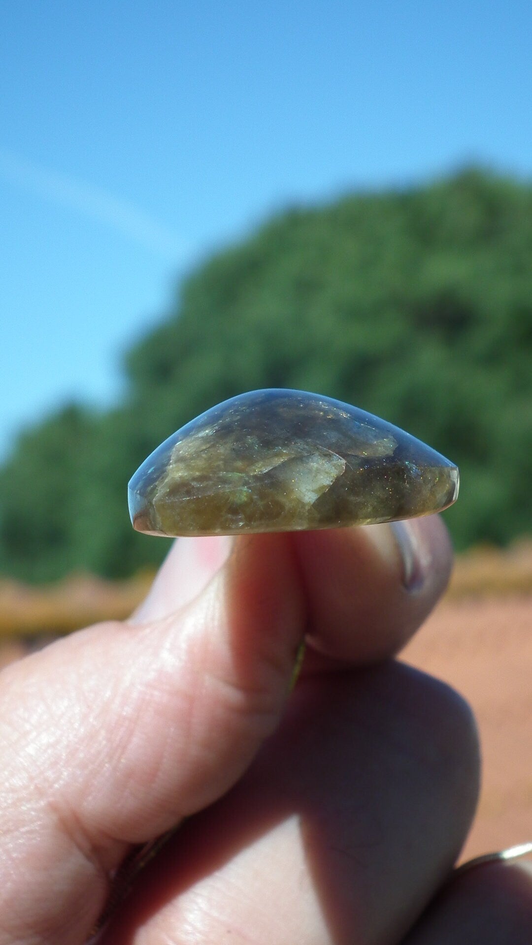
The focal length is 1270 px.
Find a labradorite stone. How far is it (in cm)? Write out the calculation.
Location: (285, 469)
Edges: (132, 480), (455, 466)
Size in the image = √((455 − 132)² + (480 − 466)²) = 323 px
Physical size ≈ 2.8 cm
Depth = focal length × physical size / size in the image = 1270 × 2.8 / 323 = 11.0 cm
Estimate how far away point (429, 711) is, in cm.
15.4
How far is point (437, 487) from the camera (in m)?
0.11
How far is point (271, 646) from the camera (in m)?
0.13
